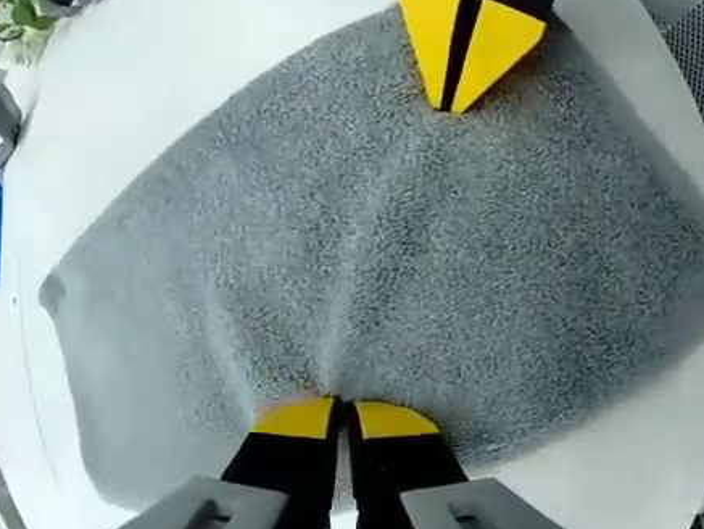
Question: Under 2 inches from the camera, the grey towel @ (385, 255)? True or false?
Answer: False.

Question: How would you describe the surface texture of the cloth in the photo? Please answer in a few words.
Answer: Soft, fuzzy and slightly creased

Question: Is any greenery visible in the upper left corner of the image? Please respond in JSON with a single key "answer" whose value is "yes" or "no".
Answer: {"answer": "yes"}

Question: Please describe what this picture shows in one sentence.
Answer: A grey cloth lies spread on a white surface, with yellow-tipped black gripper fingers at the bottom edge and another yellow and black tip at the top.

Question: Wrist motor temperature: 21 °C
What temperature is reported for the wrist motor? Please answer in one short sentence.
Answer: The wrist motor temperature is 21 °C.

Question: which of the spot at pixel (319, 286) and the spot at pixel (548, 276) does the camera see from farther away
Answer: The spot at pixel (319, 286).

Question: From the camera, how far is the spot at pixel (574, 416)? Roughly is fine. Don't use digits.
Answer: Four inches.

